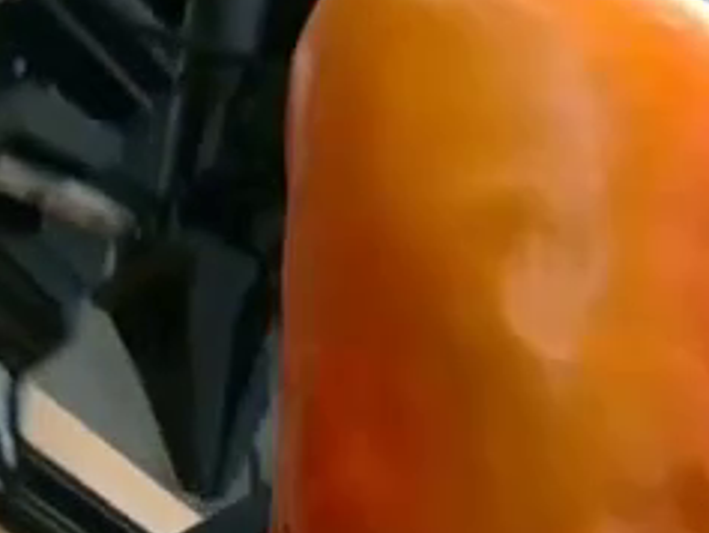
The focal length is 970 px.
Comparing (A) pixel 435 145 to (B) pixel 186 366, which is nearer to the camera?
(A) pixel 435 145

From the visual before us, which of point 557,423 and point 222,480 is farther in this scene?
point 222,480

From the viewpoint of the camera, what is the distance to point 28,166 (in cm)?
29.5

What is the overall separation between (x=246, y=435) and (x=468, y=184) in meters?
0.249

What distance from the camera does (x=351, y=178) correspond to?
80 mm

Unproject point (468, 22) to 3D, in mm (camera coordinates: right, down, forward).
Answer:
(10, -20, 81)

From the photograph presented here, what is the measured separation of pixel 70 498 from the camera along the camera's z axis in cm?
68.2

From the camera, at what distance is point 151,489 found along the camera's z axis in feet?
2.652

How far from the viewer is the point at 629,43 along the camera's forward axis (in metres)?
0.079

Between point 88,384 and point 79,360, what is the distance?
9.8 centimetres

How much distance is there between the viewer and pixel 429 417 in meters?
0.071

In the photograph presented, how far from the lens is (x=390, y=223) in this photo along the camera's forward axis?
3.00 inches

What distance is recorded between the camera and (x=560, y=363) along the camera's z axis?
0.069m

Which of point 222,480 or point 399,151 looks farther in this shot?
point 222,480

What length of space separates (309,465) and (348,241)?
18 millimetres

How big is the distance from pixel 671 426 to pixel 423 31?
0.125ft

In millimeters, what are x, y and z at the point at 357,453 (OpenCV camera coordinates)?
(0, 14, 73)

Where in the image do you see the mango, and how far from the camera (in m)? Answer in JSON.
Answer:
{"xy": [599, 408], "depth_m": 0.067}
